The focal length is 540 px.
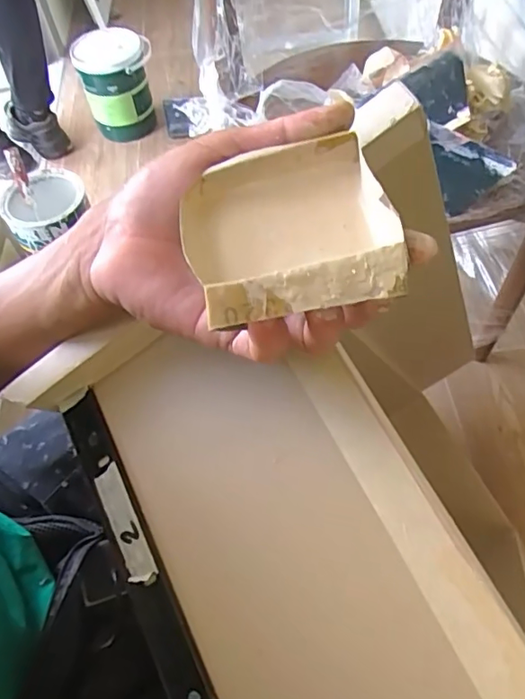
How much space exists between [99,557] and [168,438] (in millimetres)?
237

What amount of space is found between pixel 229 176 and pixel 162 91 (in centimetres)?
155.9

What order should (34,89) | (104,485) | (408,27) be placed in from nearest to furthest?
(104,485)
(408,27)
(34,89)

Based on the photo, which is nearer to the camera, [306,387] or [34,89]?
[306,387]

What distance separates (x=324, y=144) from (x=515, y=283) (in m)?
0.675

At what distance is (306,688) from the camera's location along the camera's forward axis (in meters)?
0.262

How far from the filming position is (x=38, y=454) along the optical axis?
551 mm

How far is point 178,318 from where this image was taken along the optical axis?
0.258m

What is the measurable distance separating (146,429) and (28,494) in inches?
11.35

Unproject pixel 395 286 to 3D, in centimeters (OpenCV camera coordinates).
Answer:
(4.9, -2.3, 19.7)

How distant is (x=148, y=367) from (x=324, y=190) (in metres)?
0.152

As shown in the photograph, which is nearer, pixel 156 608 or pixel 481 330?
pixel 156 608

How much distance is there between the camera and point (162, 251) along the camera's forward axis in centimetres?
26.3

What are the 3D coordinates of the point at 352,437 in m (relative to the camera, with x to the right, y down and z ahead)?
(0.046, 0.045, 0.274)

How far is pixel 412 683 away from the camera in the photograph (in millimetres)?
245

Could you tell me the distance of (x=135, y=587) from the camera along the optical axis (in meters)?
0.305

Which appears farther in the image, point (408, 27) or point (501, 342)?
point (501, 342)

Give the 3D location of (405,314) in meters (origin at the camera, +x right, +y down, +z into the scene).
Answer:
(0.171, -0.042, 0.640)

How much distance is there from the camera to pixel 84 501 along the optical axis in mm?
541

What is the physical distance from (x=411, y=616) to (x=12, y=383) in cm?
26.4

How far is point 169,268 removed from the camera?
0.858ft

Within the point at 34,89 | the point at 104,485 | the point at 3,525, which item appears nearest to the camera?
the point at 104,485

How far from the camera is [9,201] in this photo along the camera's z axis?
109.4 cm
